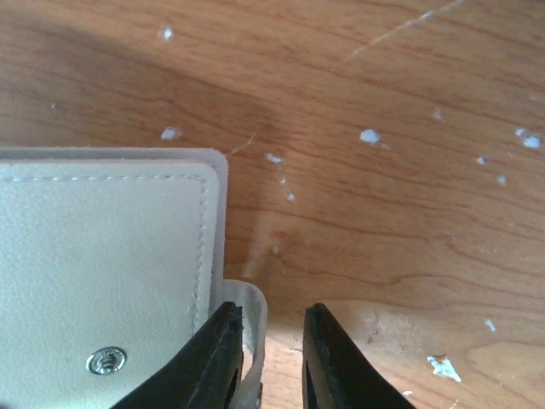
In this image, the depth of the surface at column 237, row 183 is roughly 9.9 cm.
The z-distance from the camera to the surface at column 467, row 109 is 8.7 cm.
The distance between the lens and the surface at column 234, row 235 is 10.2 cm.
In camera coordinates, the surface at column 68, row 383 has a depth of 8.3 cm.
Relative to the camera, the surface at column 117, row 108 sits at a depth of 9.8 cm.
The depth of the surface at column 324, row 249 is 10.0 cm.
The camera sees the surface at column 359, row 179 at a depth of 9.4 cm.
